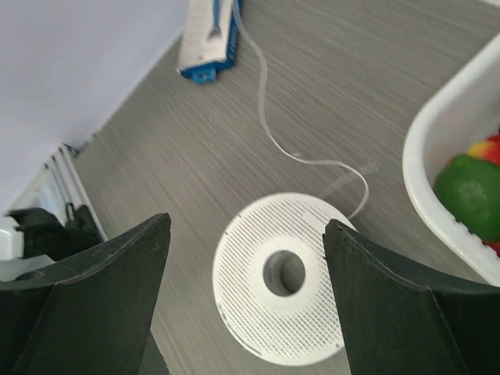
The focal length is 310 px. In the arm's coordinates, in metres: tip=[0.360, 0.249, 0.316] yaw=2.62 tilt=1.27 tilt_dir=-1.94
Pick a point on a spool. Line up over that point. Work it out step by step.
Spool: at (281, 289)
Going straight down, the gripper lands at: (345, 274)
Gap right in the image ≈ -0.075 m
Gap up in the image ≈ -0.019 m
Image right, in the arm's axes = (cos(yaw), sin(yaw)) = (cos(2.62), sin(2.62)) = (-0.867, 0.498)
Image up, in the arm's axes = (-sin(yaw), cos(yaw)) = (-0.498, -0.867)
Move = gap right × image right + gap up × image up = -0.075 × (-0.867, 0.498) + (-0.019) × (-0.498, -0.867) = (0.074, -0.021) m
New position = tip + move = (0.360, 0.249) + (0.074, -0.021) = (0.434, 0.228) m
Length of the move = √(0.074² + (-0.021)²) = 0.077 m
Already lined up (within 0.02 m)? 0.077 ≥ 0.02, so no
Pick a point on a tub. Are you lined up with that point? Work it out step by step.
Tub: at (437, 133)
Going straight down, the gripper lands at: (345, 274)
Gap right in the image ≈ 0.115 m
Gap up in the image ≈ 0.111 m
Image right, in the arm's axes = (cos(yaw), sin(yaw)) = (cos(2.62), sin(2.62)) = (-0.867, 0.498)
Image up, in the arm's axes = (-sin(yaw), cos(yaw)) = (-0.498, -0.867)
Move = gap right × image right + gap up × image up = 0.115 × (-0.867, 0.498) + 0.111 × (-0.498, -0.867) = (-0.155, -0.039) m
New position = tip + move = (0.360, 0.249) + (-0.155, -0.039) = (0.205, 0.210) m
Length of the move = √((-0.155)² + (-0.039)²) = 0.160 m
Lined up (within 0.02 m)? 0.160 ≥ 0.02, so no
